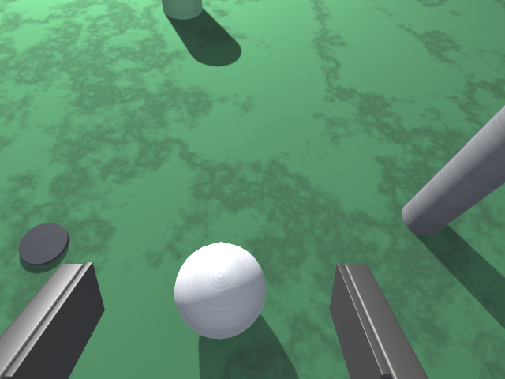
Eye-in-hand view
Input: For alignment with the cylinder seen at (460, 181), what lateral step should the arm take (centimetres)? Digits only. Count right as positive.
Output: 10.8
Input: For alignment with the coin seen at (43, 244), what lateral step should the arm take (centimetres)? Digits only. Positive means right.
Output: -9.5
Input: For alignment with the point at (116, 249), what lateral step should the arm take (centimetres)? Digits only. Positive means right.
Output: -5.9
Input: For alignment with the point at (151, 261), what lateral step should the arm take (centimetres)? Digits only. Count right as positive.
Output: -3.9
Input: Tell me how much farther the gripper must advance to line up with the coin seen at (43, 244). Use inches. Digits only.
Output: 2.1
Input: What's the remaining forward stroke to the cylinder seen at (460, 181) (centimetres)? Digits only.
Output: 4.8
